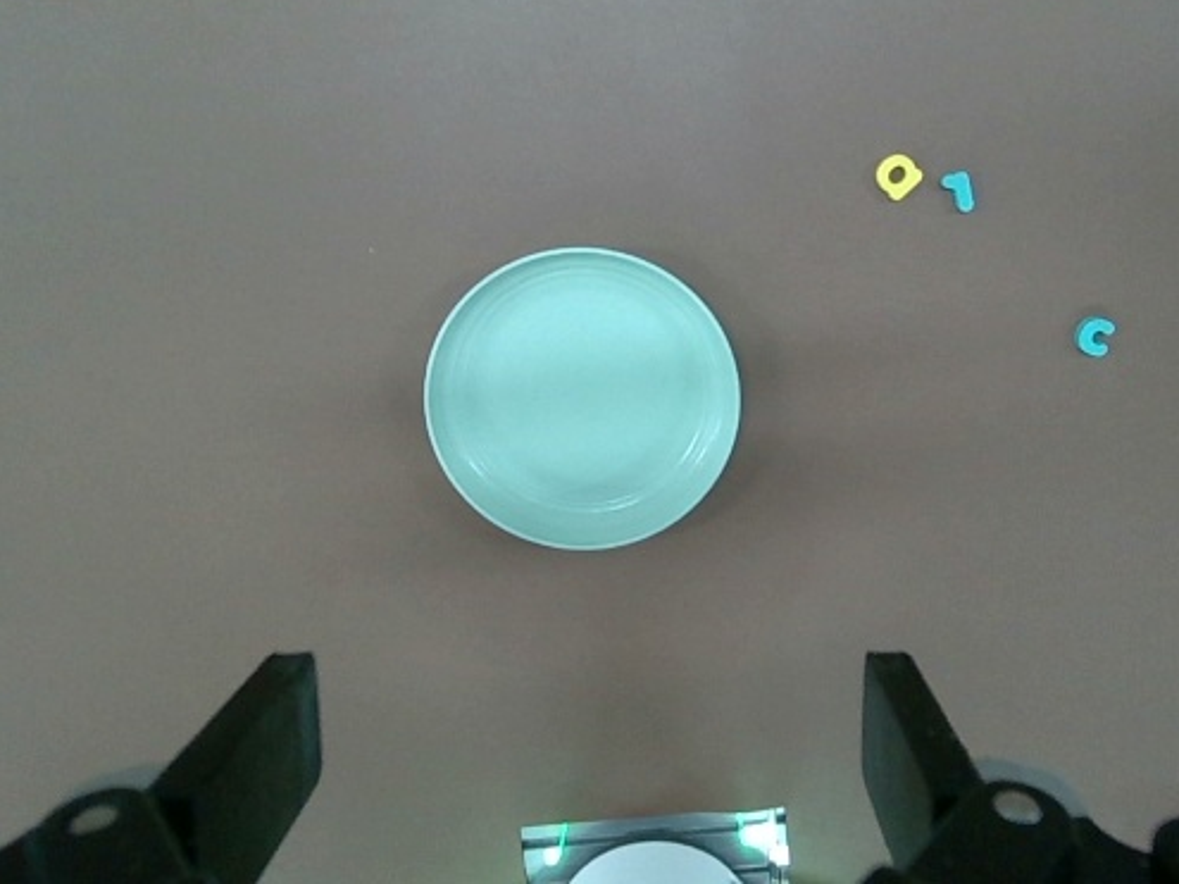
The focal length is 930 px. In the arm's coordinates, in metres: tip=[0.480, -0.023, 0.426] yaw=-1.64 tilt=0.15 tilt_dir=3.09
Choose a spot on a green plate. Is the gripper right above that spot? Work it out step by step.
Green plate: at (584, 384)
Spot straight below the gripper: (632, 264)
Offset right in the picture ~ -0.034 m
Offset up in the picture ~ -0.081 m
Picture right, in the arm's axes = (cos(yaw), sin(yaw)) = (cos(-1.64), sin(-1.64)) = (-0.069, -0.998)
Picture up, in the arm's axes = (-sin(yaw), cos(yaw)) = (0.998, -0.069)
Move = offset right * picture right + offset up * picture up = -0.034 * (-0.069, -0.998) + (-0.081) * (0.998, -0.069) = (-0.078, 0.040) m
New position = tip + move = (0.480, -0.023) + (-0.078, 0.040) = (0.402, 0.017) m
Distance to move = sqrt((-0.078)**2 + 0.040**2) = 0.088 m
Lined up (within 0.02 m)? 0.088 >= 0.02, so no
